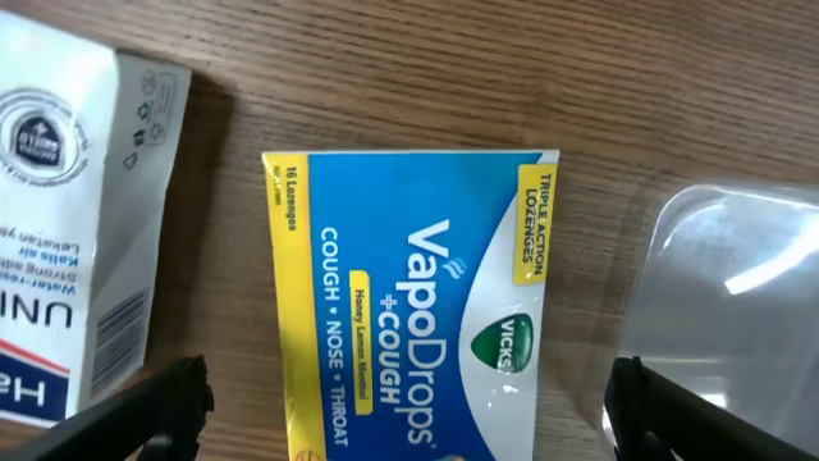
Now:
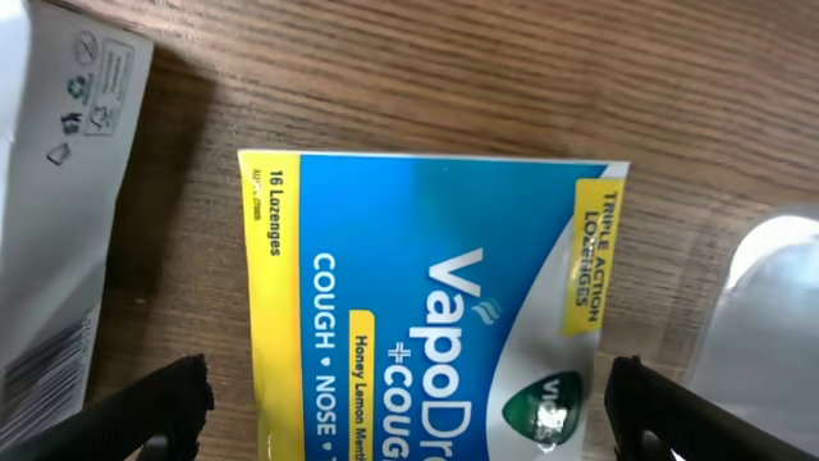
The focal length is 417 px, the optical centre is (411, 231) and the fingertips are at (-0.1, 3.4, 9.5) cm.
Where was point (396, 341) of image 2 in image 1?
[385, 293]
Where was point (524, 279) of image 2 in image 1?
[481, 243]
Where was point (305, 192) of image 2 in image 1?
[313, 182]
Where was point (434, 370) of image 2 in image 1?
[416, 315]
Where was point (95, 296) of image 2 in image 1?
[151, 271]
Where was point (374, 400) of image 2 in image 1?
[371, 339]
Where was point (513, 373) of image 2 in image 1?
[477, 315]
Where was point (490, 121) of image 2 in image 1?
[458, 120]
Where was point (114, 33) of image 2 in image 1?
[165, 68]
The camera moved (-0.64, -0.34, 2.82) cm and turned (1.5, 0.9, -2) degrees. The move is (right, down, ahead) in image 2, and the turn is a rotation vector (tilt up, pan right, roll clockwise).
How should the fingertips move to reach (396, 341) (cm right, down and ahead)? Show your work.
Match in image 1: (385, 293)
Lens distortion: small
Without the rotation = (385, 293) rotated by (-1.5, -0.9, 2) degrees = (376, 303)
Disparity in y = 303 - 341 = -38 px
Pixels from centre = 303 - 231 = 72 px
Depth = (focal length · move down - pixels from centre · move ahead) / disparity = (417 · (-0.34) - 72 · 2.82) / (-38) = (-141.78 - 203.04) / (-38) = -344.82 / (-38) = 9.1 cm
Right of the camera = (x - centre x) · depth / focal length = (396 - 411) · 9.1 / 417 = -0.3 cm
Down from the camera = (y - centre y) · depth / focal length = (341 - 231) · 9.1 / 417 = 2.4 cm
Offset = (right, down, depth) - fingertips = (-0.3, 2.4, 9.1) - (-0.1, 3.4, 9.5) = (-0.2, -1.0, -0.4) cm
Between the fingers? maybe
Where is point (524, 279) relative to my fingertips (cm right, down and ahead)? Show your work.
Match in image 1: (481, 243)
Lens distortion: small
Without the rotation = (481, 243) rotated by (-1.5, -0.9, 2) degrees = (474, 256)
Disparity in x = 474 - 524 = -50 px
Pixels from centre = 474 - 411 = 63 px
Depth = (focal length · move right - pixels from centre · move ahead) / disparity = (417 · (-0.64) - 63 · 2.82) / (-50) = (-266.88 - 177.66) / (-50) = -444.54 / (-50) = 8.9 cm
Right of the camera = (x - centre x) · depth / focal length = (524 - 411) · 8.9 / 417 = 2.4 cm
Down from the camera = (y - centre y) · depth / focal length = (279 - 231) · 8.9 / 417 = 1.0 cm
Offset = (right, down, depth) - fingertips = (2.4, 1.0, 8.9) - (-0.1, 3.4, 9.5) = (2.5, -2.4, -0.6) cm
Between the fingers? no
